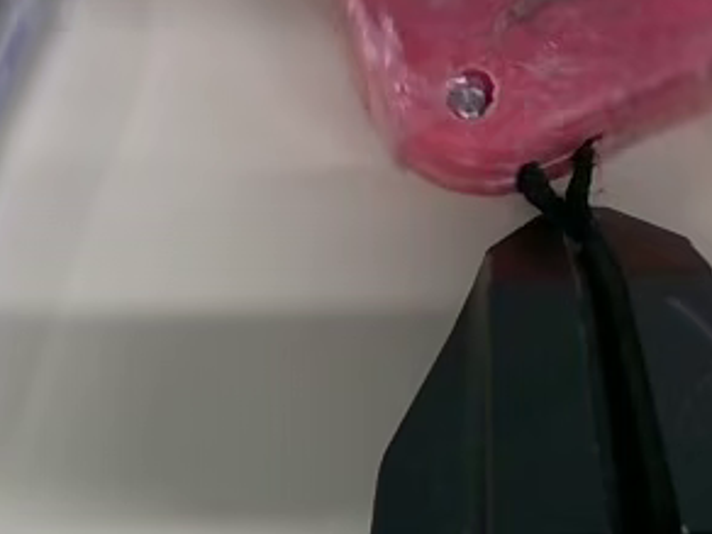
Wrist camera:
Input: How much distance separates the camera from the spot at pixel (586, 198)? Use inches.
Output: About 3.7 inches from the camera.
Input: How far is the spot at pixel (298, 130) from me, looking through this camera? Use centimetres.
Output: 10.9 centimetres, roughly.
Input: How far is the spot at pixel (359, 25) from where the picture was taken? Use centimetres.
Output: Depth: 9.2 centimetres.
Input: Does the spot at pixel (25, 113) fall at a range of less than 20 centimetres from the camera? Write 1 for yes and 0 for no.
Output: 1
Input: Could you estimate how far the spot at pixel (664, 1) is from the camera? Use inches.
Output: I'd estimate 3.5 inches.
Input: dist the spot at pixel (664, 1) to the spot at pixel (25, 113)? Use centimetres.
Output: The distance is about 7.0 centimetres.
